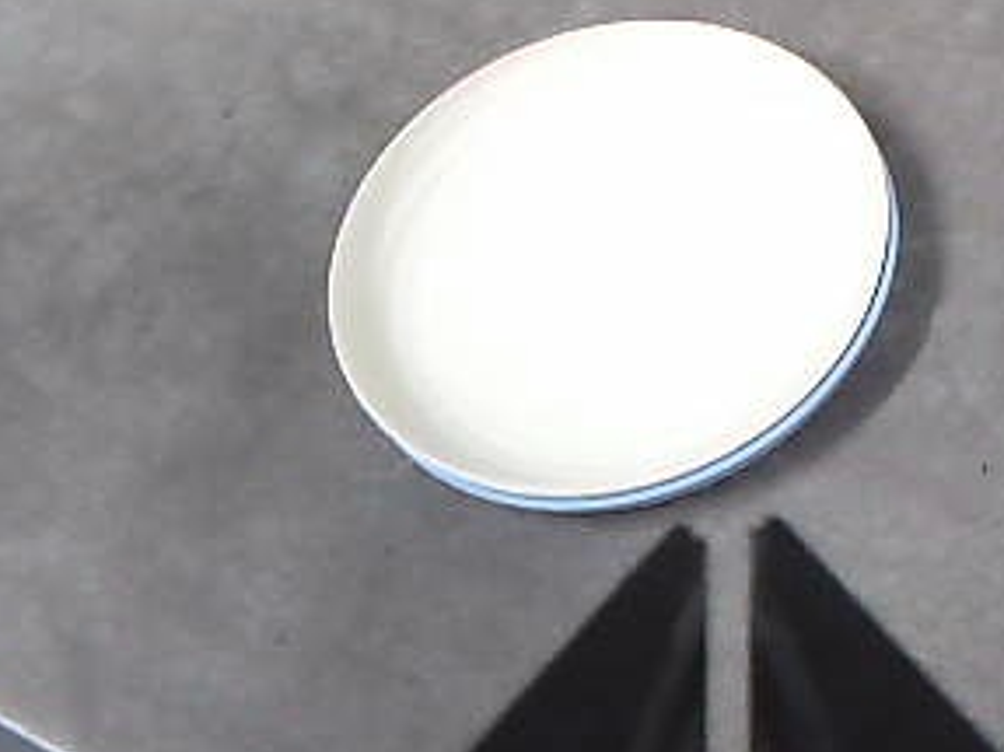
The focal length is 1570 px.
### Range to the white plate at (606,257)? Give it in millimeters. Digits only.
577

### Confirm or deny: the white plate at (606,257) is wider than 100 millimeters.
Yes

